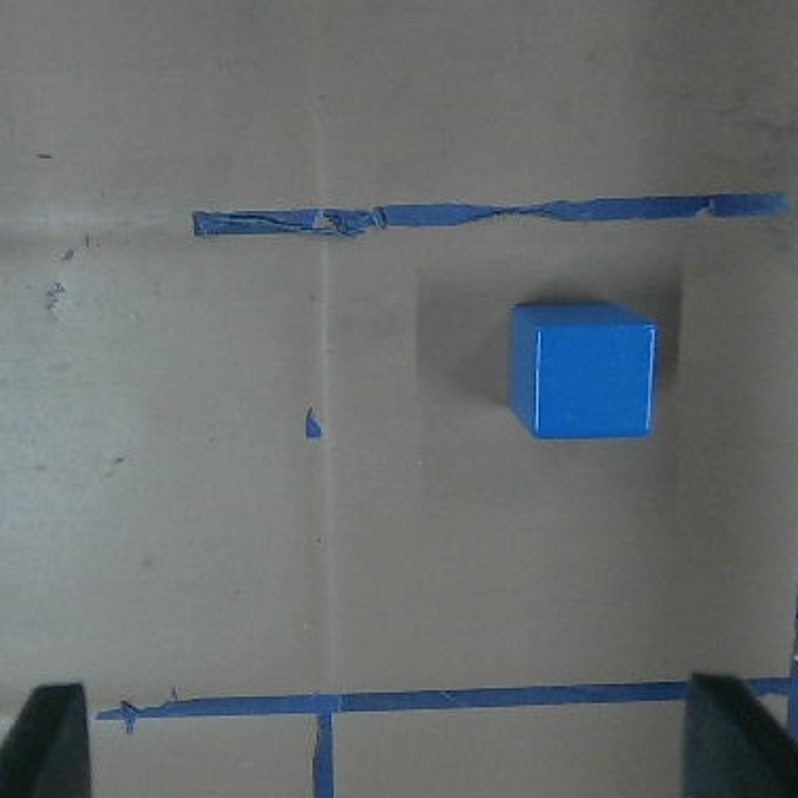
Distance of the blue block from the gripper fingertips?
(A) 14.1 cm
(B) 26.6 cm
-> B
